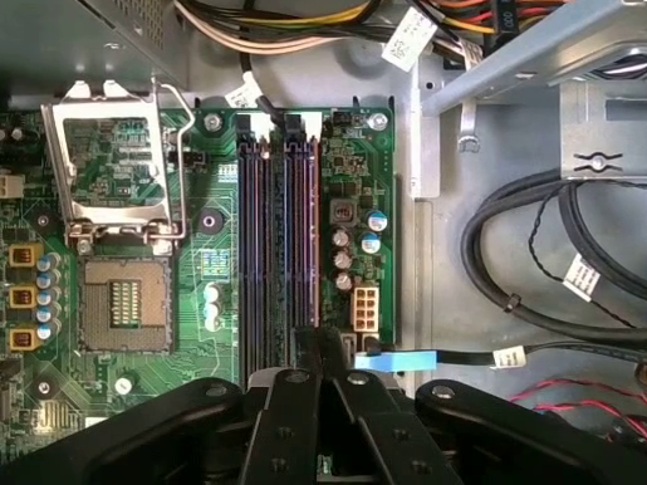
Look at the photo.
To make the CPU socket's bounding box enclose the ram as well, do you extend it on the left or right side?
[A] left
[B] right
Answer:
B
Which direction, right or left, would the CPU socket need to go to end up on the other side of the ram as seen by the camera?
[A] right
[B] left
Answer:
A
